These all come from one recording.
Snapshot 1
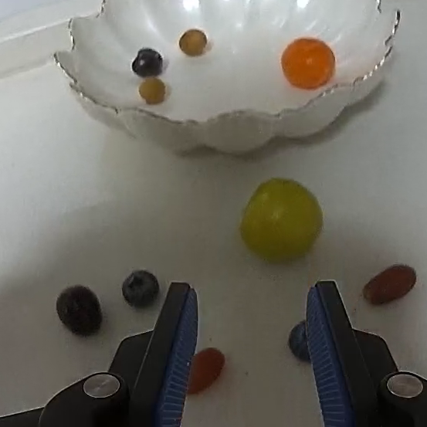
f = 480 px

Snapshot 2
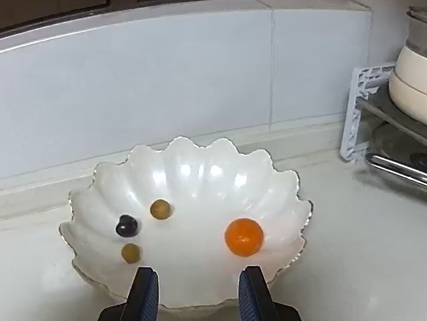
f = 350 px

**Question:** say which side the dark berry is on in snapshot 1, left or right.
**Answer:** left

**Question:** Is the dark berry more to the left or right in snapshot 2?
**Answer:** left

